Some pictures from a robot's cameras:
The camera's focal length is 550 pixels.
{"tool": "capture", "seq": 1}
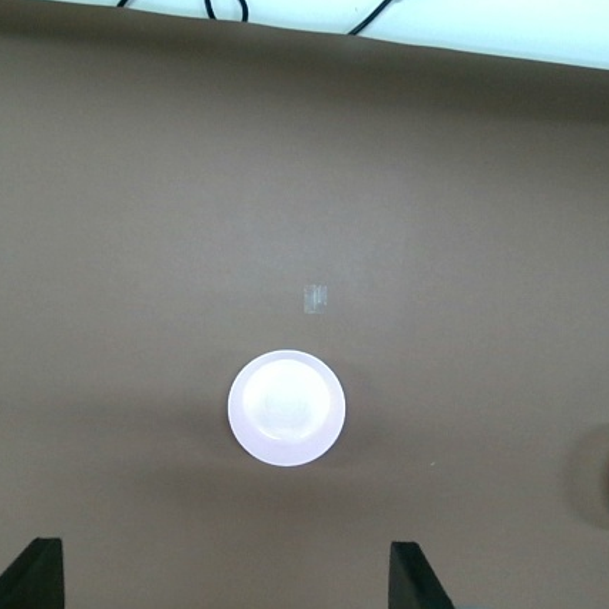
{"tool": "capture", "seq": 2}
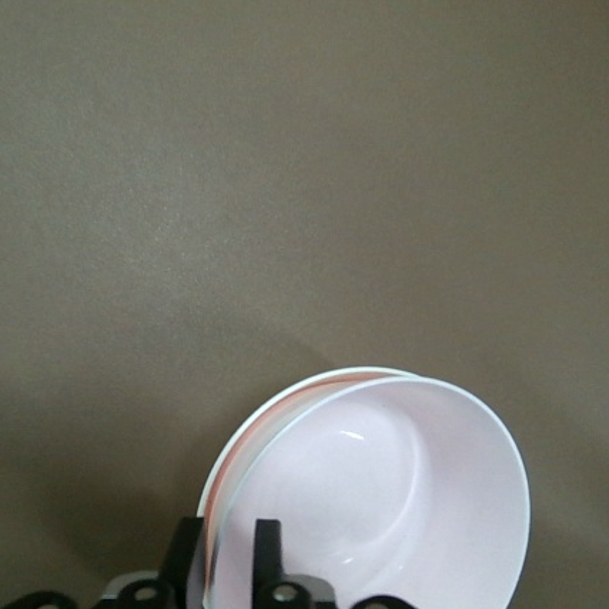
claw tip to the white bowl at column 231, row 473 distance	2.4 cm
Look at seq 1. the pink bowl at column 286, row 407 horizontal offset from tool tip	right by 3.3 cm
